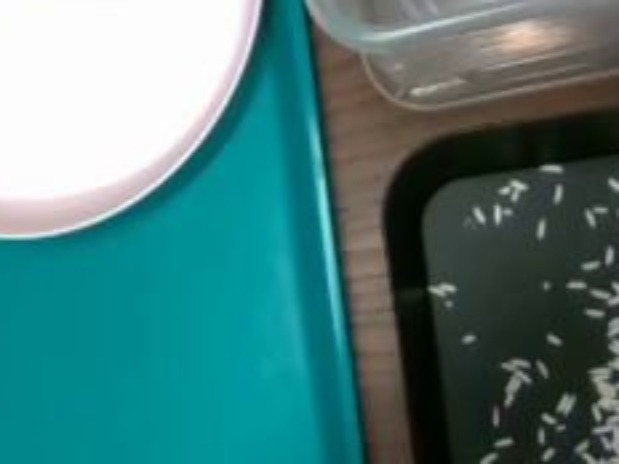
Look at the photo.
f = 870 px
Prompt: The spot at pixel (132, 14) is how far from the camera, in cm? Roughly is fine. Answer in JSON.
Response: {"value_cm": 33}

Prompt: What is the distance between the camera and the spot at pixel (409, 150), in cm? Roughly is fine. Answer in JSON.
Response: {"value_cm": 31}

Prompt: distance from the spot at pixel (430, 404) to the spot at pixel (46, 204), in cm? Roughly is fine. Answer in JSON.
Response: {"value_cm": 16}

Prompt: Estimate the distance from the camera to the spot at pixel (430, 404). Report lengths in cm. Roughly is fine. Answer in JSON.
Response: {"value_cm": 31}

